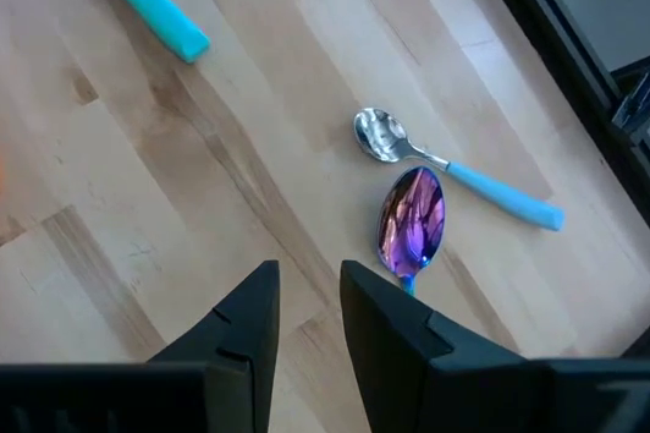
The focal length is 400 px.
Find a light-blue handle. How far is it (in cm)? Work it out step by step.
Location: (525, 208)
Edges: (446, 171), (563, 224)
Size in the image = sqrt((563 - 446)^2 + (224 - 171)^2) = 128 px
Real size: about 8.8 cm
Distance from the camera = focal length * real size / size in the image = 400 * 8.8 / 128 = 27.5 cm
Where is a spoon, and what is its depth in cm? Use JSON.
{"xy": [383, 137], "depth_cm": 24.6}
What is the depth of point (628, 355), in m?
0.272
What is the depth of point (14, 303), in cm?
20.5
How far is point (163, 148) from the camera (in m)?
0.228
